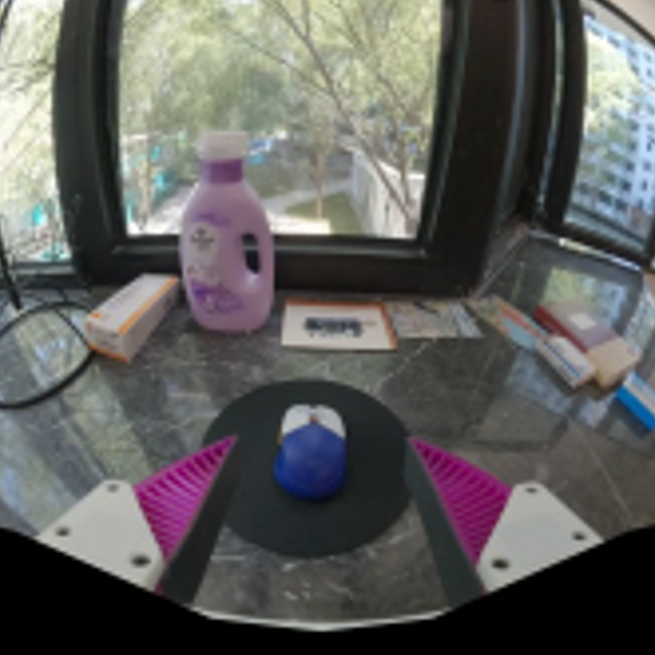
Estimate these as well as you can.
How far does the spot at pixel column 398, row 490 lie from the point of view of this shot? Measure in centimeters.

30

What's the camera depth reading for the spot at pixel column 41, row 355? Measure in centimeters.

40

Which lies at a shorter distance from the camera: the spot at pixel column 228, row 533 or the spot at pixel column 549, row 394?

spot at pixel column 228, row 533

